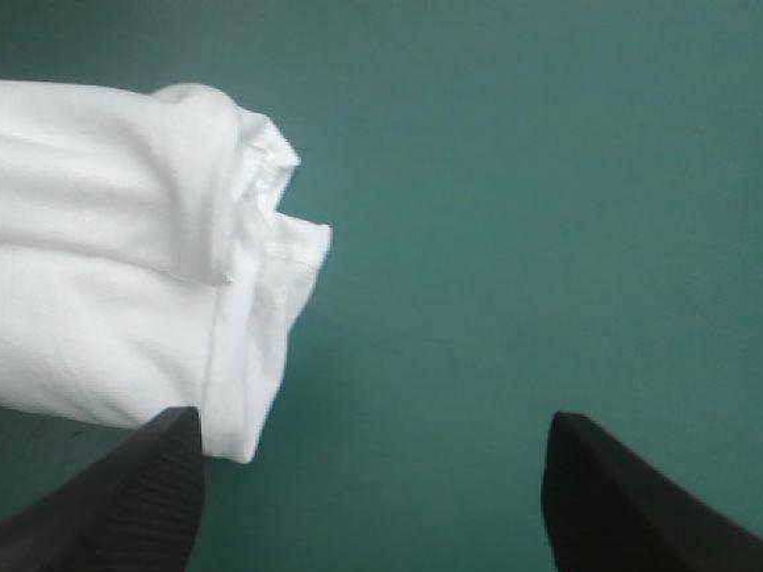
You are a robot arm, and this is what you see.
(1) How far do I need to slide sideways to line up with the white cloth located at (73, 325), in millimetres?
Solution: left: 105mm
(2) Moving forward 70mm along where it's aimed, does the hand stay short of the white cloth located at (73, 325)?
Solution: yes
